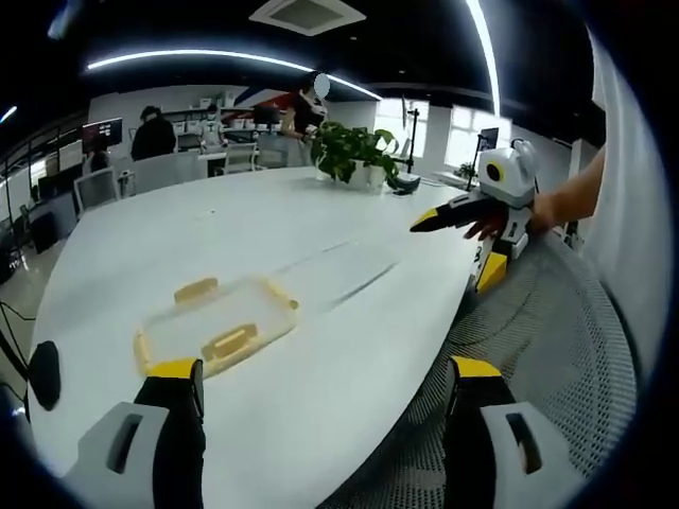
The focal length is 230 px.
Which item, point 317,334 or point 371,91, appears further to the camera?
point 371,91

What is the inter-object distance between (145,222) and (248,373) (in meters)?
0.57

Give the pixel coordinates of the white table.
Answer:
[212,228]

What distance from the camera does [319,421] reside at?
149 mm

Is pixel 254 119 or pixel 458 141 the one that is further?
pixel 458 141

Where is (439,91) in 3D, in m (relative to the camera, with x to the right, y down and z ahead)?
(2.537, -4.015, 3.910)

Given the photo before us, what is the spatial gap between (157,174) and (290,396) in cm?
144.9

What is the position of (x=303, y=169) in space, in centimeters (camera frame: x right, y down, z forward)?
(-20.5, -57.7, 138.9)

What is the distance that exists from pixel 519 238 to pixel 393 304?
190mm

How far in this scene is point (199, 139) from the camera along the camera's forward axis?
3.40 meters

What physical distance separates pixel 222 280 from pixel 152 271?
0.467 feet

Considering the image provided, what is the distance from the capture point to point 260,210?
57.3 cm

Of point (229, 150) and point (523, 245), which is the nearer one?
point (523, 245)

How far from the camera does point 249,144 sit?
2594mm

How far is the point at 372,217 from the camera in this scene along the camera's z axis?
0.60m

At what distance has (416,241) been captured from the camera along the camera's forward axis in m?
0.50

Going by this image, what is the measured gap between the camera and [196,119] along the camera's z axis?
3.53 meters

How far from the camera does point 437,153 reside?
4.58 m
